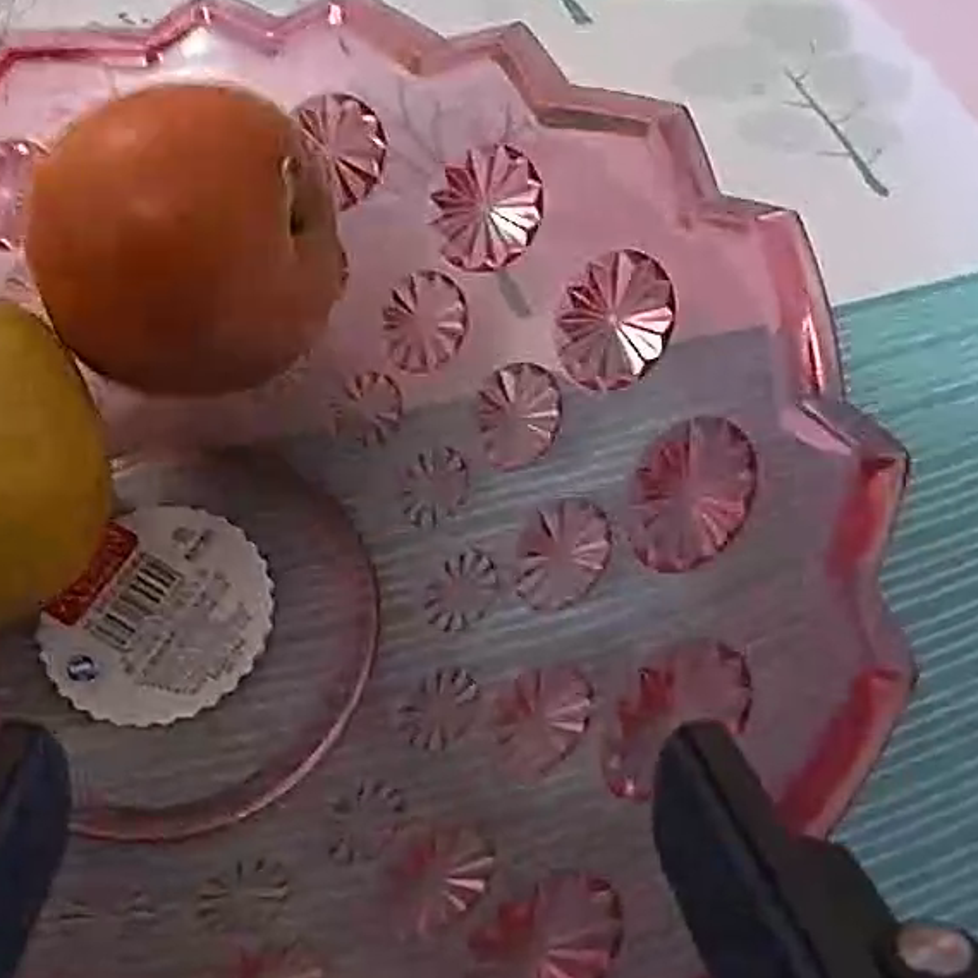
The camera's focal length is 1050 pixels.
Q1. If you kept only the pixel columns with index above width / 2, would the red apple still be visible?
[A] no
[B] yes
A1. A

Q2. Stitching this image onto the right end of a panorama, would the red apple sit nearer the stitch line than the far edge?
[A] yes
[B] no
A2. A

